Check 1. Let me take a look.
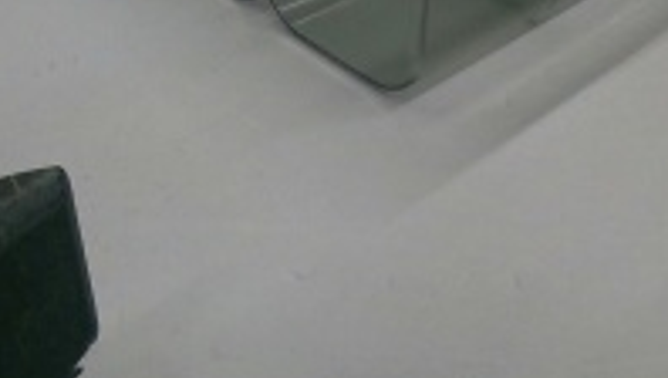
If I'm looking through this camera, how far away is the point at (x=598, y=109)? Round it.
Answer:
roughly 19 cm
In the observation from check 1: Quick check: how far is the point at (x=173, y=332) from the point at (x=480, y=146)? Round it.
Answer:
roughly 9 cm
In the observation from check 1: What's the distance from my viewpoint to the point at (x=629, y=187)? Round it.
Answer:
roughly 17 cm
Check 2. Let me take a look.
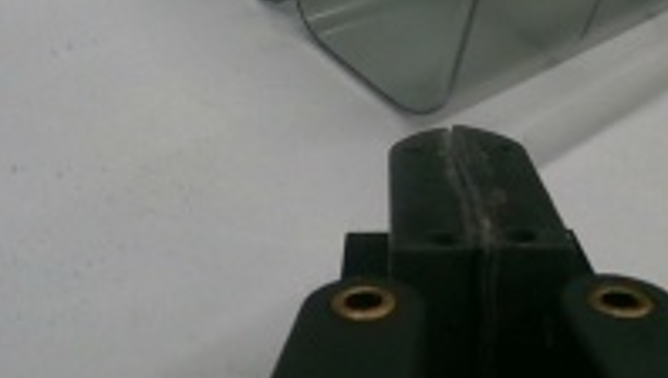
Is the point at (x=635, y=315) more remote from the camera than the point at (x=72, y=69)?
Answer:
no
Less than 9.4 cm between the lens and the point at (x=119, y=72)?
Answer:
no
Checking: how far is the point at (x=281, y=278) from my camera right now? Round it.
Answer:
roughly 15 cm
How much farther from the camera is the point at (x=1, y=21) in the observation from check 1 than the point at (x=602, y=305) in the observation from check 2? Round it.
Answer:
15 cm
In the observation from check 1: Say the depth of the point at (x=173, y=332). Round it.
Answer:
roughly 14 cm
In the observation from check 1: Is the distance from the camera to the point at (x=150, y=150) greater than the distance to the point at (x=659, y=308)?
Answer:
yes
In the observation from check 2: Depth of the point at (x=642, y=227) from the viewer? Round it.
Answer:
roughly 18 cm
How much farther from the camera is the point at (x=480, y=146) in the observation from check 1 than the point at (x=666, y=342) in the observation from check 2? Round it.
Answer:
11 cm
